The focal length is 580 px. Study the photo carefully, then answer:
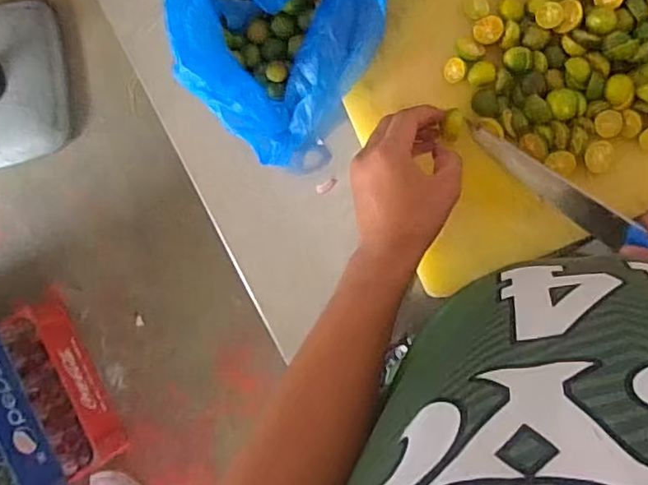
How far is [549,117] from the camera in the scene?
49.9cm

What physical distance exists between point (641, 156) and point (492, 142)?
0.140 metres

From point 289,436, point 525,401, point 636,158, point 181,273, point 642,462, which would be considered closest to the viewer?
point 642,462

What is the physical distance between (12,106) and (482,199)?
137.8 centimetres

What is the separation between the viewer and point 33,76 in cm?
151.1

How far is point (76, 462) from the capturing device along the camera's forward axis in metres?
1.440

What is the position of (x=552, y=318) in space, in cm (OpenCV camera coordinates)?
(11.7, 3.7, 29.4)

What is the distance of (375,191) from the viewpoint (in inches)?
18.76

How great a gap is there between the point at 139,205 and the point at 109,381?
437 mm

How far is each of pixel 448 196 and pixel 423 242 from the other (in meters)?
0.046

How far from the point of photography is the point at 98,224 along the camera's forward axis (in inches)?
61.03

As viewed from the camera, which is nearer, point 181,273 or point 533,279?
point 533,279

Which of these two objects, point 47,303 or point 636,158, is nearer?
point 636,158

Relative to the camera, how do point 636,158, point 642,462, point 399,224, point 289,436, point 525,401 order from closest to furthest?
point 642,462 < point 525,401 < point 289,436 < point 399,224 < point 636,158

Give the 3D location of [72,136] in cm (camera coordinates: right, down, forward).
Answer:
(-65.3, -28.5, 155.4)

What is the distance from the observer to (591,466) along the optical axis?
0.201 metres

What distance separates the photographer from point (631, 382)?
0.234m

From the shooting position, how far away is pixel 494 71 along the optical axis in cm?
52.3

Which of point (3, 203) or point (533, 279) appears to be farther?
point (3, 203)

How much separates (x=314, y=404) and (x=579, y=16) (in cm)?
40.5

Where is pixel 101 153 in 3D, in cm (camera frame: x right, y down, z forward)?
(-57.0, -23.9, 153.6)

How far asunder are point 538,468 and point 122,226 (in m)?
1.456

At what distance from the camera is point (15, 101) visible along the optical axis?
1501 mm
